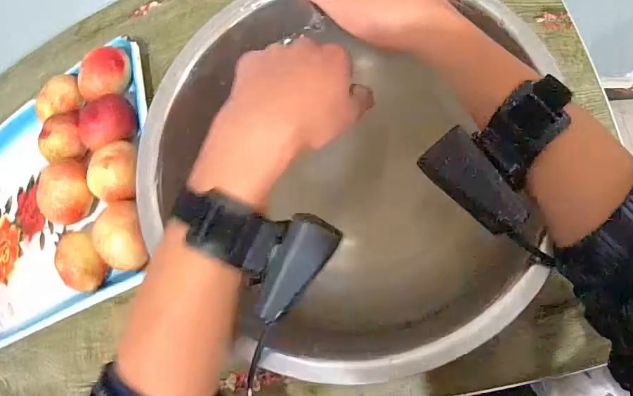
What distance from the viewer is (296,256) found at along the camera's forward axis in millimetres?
255

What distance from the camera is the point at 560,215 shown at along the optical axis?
22.3cm

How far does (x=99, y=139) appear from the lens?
0.457 metres

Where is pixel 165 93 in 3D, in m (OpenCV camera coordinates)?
(-0.133, -0.096, 0.361)

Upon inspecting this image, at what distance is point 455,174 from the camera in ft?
0.821

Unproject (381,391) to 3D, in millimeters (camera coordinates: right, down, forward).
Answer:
(57, 171, 353)

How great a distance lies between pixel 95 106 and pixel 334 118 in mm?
331

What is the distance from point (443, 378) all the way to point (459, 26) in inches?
11.21

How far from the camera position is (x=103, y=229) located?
40.7 cm

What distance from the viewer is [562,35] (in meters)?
0.397

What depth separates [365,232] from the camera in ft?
1.211

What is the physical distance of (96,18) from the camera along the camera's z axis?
575 mm

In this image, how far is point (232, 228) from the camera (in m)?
0.244

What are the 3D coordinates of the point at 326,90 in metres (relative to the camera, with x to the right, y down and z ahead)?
(0.006, -0.072, 0.283)
